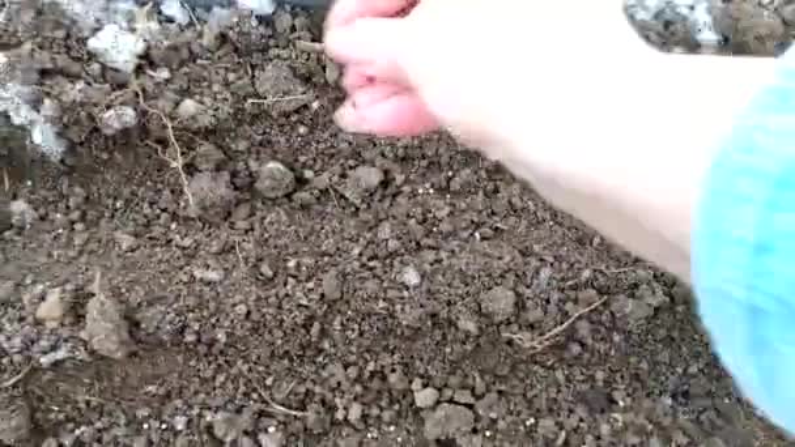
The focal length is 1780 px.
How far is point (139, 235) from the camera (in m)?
0.638
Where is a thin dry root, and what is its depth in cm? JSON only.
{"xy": [173, 144], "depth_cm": 63.5}
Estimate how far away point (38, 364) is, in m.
0.615
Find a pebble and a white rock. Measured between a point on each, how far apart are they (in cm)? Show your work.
Pebble: at (107, 328), depth ≈ 60.6 cm
White rock: at (117, 47), depth ≈ 64.4 cm
Difference in the image plane ≈ 10.0 cm
Depth difference = 64.4 − 60.6 = 3.8 cm
Total distance = √(difference in the image plane² + depth difference²) = √(10.0² + 3.8²) = 10.7 cm
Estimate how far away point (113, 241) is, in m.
0.636
